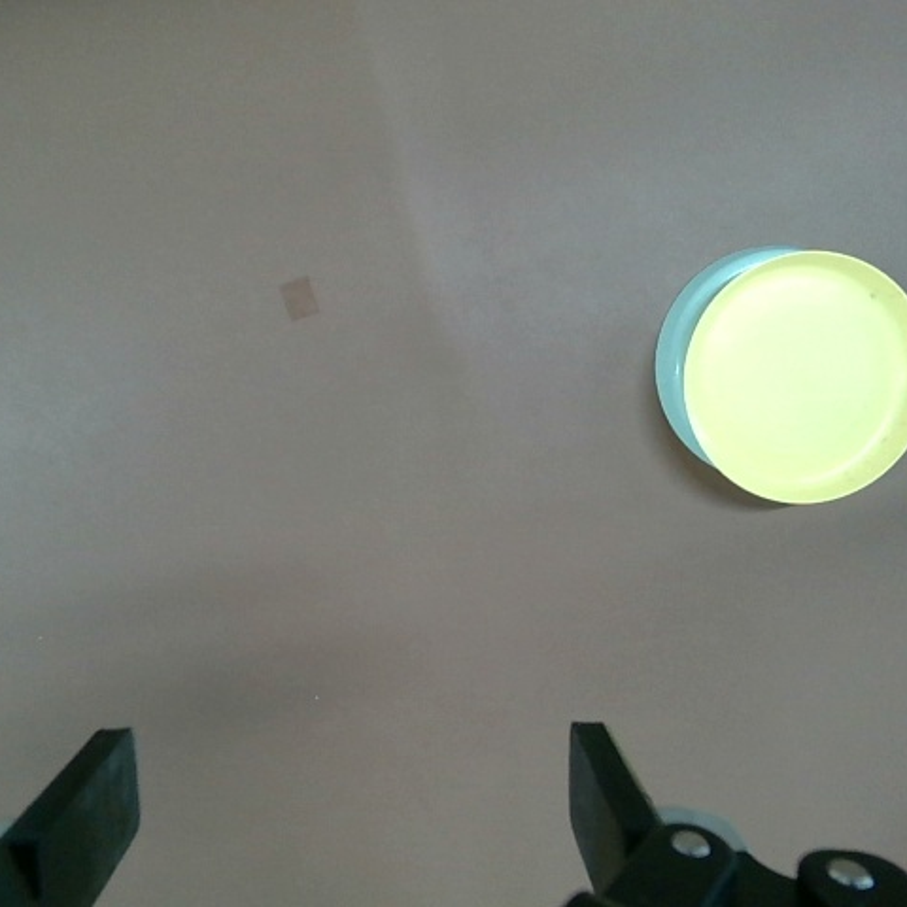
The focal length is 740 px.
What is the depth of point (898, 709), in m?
0.59
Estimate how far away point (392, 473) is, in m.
0.57
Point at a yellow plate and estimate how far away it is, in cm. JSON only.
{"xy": [809, 367], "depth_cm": 54.5}
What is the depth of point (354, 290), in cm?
56.4
